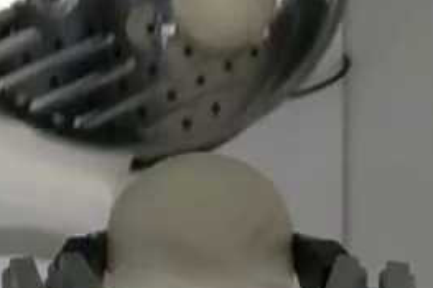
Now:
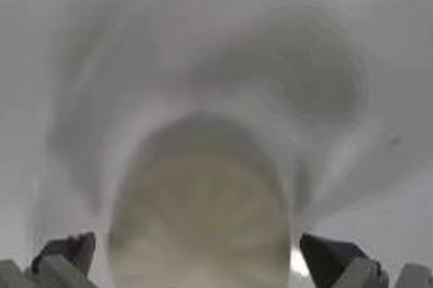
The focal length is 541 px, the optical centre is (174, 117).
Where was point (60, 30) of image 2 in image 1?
out of view
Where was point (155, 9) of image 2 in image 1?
out of view
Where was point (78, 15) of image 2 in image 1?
out of view
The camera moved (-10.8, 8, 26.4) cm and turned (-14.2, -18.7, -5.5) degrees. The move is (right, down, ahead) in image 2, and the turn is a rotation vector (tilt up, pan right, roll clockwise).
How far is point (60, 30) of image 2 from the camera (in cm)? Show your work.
Match in image 1: out of view, so can't triangulate
Estimated depth ~ 25.9 cm
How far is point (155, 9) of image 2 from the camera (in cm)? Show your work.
Match in image 1: out of view, so can't triangulate
Estimated depth ~ 23.3 cm
